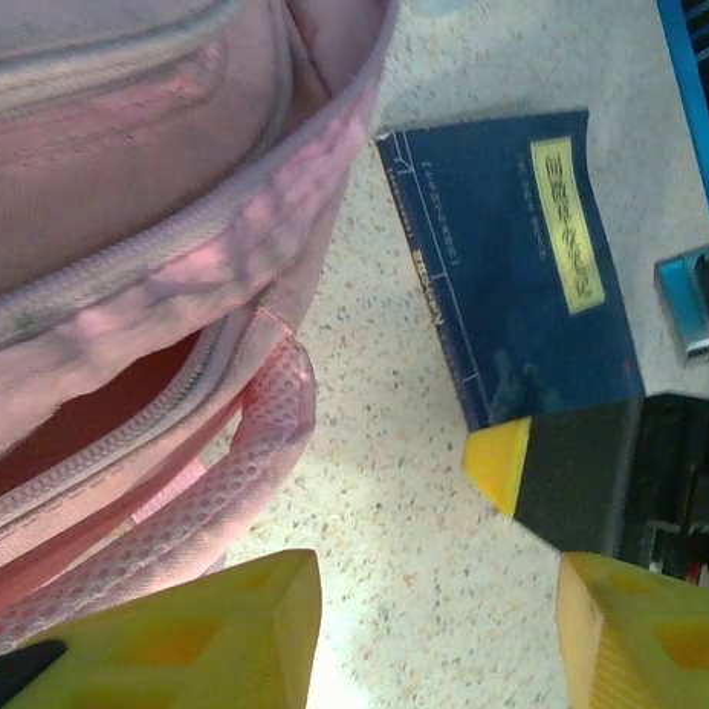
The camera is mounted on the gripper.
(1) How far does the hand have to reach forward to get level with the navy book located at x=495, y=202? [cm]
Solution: about 23.4 cm
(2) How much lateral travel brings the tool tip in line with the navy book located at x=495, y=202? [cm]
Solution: right: 2.8 cm
